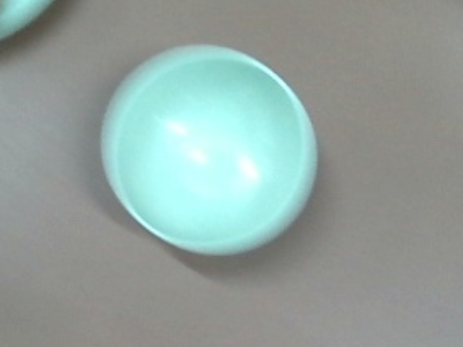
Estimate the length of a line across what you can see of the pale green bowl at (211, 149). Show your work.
Physical size ~ 13.6 cm
Edges: (138, 222), (281, 79)
Apparent size = sqrt((281 - 138)**2 + (222 - 79)**2) = 202 px
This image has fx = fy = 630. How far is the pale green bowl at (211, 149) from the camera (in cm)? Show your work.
Depth = focal length * physical size / apparent size = 630 * 13.6 / 202 = 42.4 cm
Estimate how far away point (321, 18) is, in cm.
47.9
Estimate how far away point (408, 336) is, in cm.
46.2
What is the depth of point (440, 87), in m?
0.477
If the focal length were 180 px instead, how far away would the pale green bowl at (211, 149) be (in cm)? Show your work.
Depth = focal length * physical size / apparent size = 180 * 13.6 / 202 = 12.1 cm
